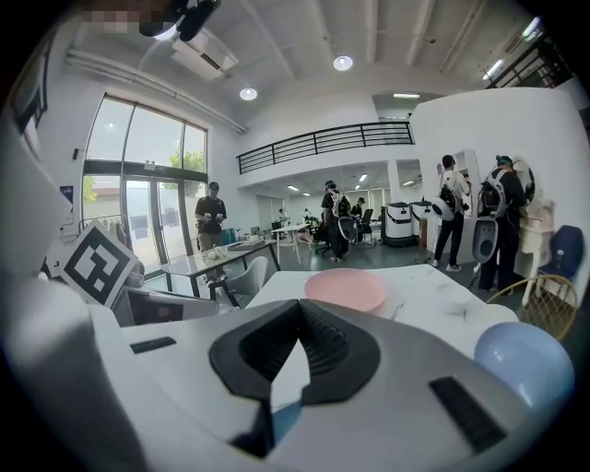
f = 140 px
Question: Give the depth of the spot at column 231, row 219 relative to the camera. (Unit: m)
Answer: about 4.50 meters

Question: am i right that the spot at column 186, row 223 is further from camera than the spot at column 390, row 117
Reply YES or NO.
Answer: NO

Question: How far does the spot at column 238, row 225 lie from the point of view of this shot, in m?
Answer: about 4.78 meters

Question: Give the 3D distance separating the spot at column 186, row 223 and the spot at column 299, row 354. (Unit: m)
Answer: about 4.32 meters

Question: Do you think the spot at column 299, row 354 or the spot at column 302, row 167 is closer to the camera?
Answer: the spot at column 299, row 354

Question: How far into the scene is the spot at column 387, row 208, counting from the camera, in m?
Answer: about 2.96 meters

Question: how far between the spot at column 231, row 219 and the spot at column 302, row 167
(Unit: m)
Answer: about 2.93 meters

